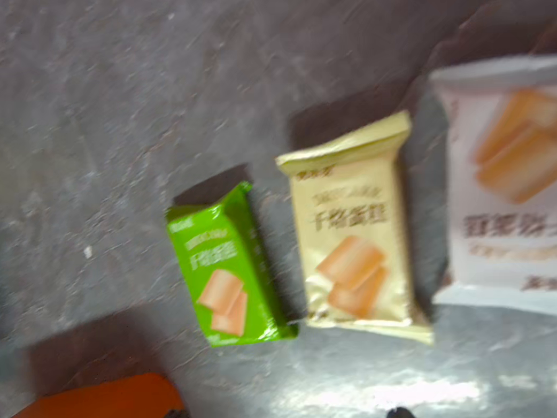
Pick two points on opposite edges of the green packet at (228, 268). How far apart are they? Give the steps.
True size ≈ 6.5 cm
Edge pixels: (209, 206), (253, 343)
Apparent size = √((253 - 209)² + (343 - 206)²) = 144 px
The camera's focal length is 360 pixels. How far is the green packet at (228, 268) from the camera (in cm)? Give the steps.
Distance = focal length · true size / apparent size = 360 · 6.5 / 144 = 16.2 cm
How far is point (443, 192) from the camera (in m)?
0.140
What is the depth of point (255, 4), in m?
0.155
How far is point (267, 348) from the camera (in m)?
0.194
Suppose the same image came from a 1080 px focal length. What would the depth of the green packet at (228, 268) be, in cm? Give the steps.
Distance = focal length · true size / apparent size = 1080 · 6.5 / 144 = 48.8 cm
